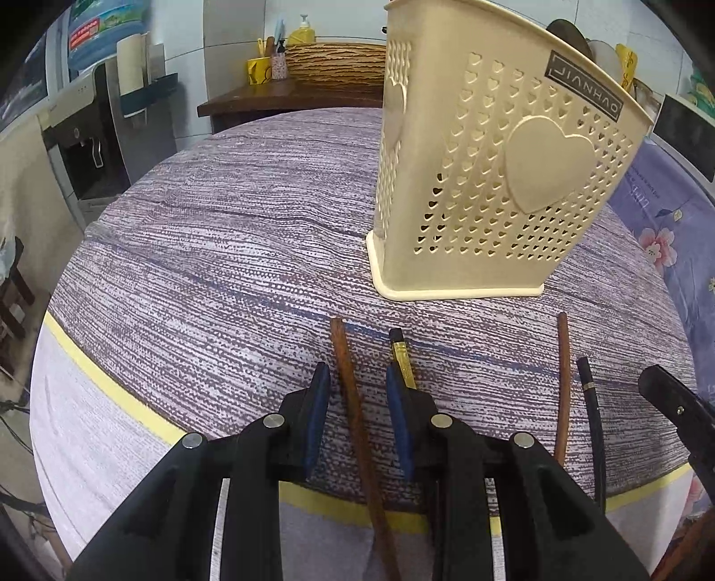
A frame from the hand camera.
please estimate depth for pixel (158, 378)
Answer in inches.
4.5
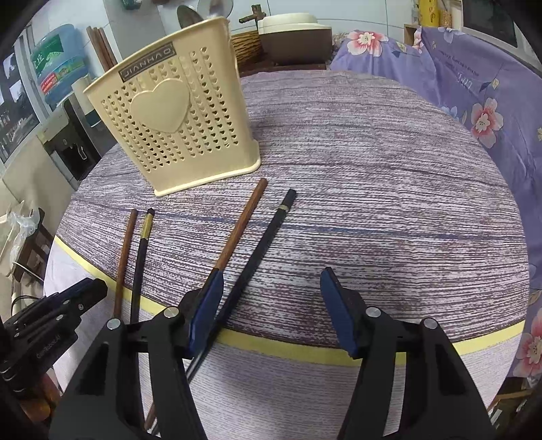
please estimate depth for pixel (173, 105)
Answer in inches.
5.6
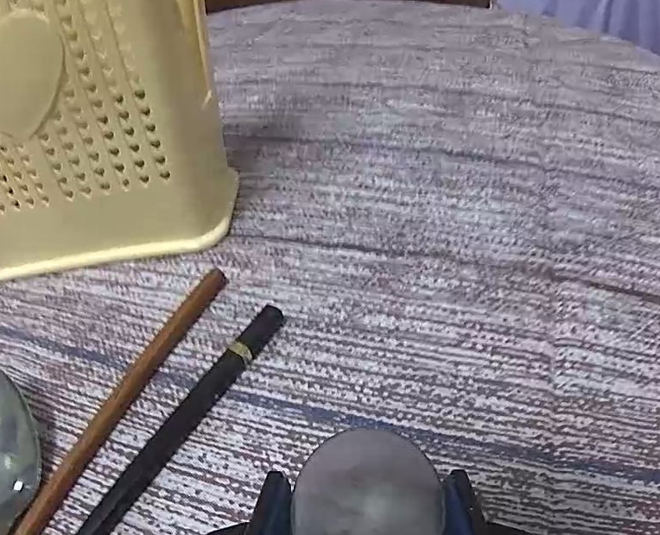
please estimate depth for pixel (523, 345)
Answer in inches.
6.5
